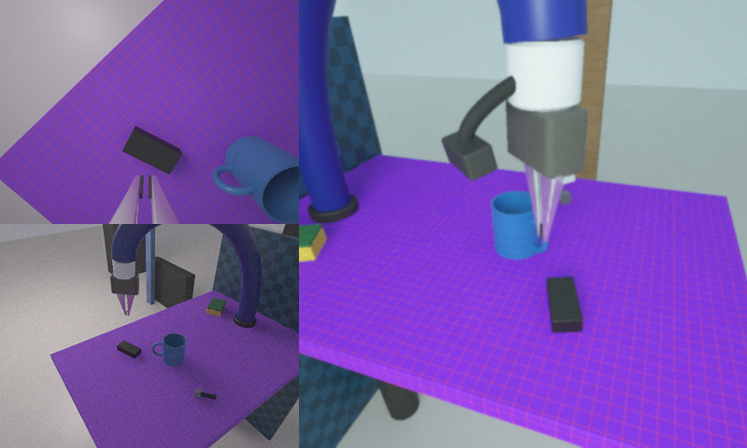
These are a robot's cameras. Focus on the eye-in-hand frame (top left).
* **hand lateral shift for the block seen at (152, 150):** Right by 0.8cm
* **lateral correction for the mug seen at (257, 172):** Right
